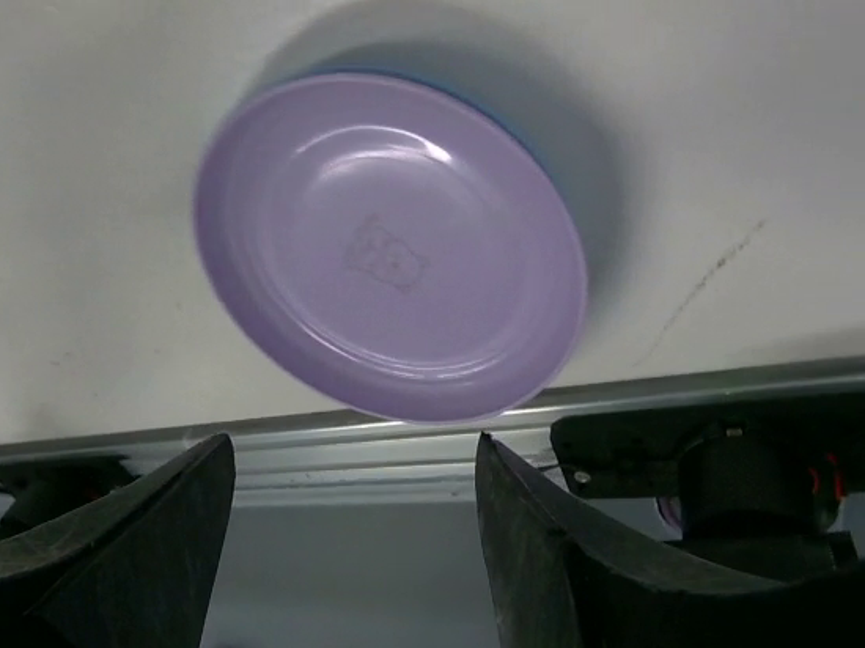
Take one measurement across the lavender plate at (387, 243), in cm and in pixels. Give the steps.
Real size ≈ 19.6 cm
Opposite edges: (206, 154), (576, 339)
Apparent size = √((576 − 206)² + (339 − 154)²) = 414 px
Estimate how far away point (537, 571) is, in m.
0.091
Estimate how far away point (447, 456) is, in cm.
43.7
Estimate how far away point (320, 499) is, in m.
0.523
